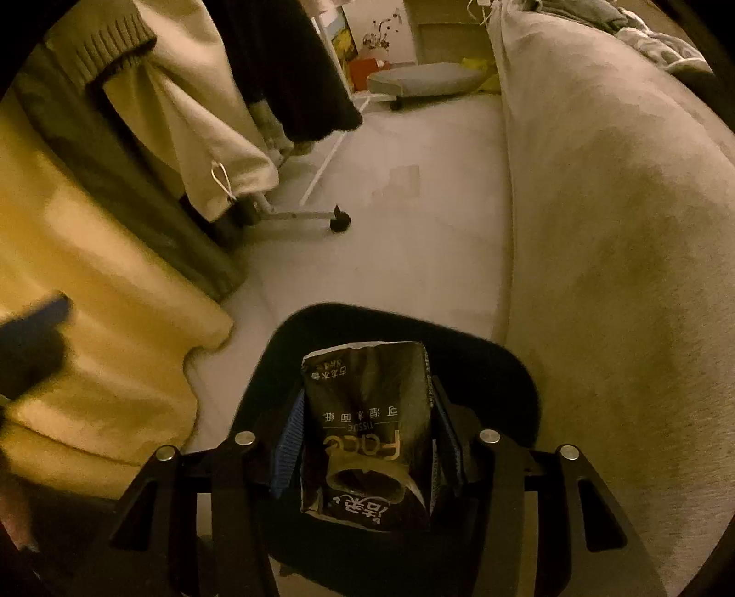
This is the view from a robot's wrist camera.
Question: For this image, determine the depth of the rounded-square black plastic trash bin located at (515,368).
Answer: Its depth is about 0.169m.

Question: For this image, determine the depth of the crumpled black glossy tissue packet located at (368,436).
Answer: Its depth is about 0.094m.

Question: For this image, determine the depth of point (224,141).
Answer: Its depth is about 0.274m.

Question: For this image, determine the depth of point (213,427).
Answer: Its depth is about 0.517m.

Question: For this image, determine the depth of point (307,87).
Answer: Its depth is about 0.288m.

Question: For this image, determine the depth of point (557,165).
Answer: Its depth is about 0.211m.

Question: which one closer to camera, point (257,133) or point (234,329)?
Answer: Should be point (257,133).

